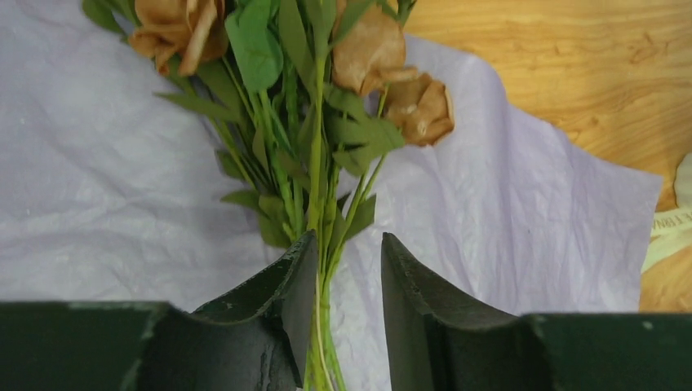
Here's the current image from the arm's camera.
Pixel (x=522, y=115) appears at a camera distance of 0.298 meters.
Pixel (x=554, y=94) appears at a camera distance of 0.323 meters.
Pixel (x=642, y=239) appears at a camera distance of 0.350 meters.
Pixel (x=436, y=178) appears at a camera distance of 0.253 meters.
